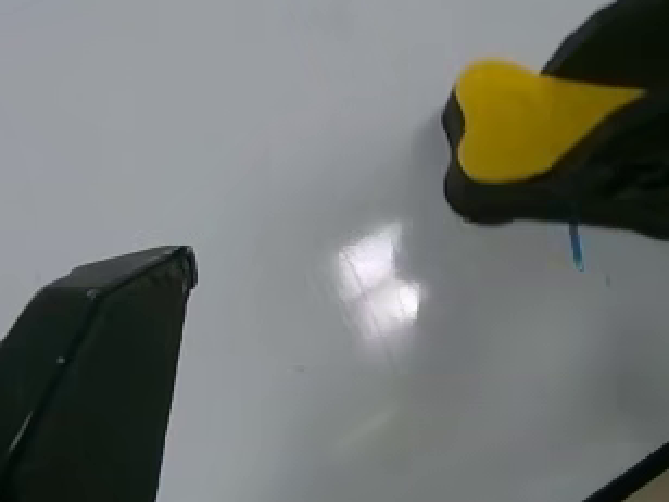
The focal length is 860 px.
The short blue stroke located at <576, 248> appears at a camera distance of 8 inches.
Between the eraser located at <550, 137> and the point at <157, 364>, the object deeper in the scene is the eraser located at <550, 137>.
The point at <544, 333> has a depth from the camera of 8 inches.
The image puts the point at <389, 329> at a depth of 8 inches.
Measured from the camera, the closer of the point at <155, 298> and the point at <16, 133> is the point at <155, 298>.
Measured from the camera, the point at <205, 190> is 8 inches away.
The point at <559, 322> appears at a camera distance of 8 inches.
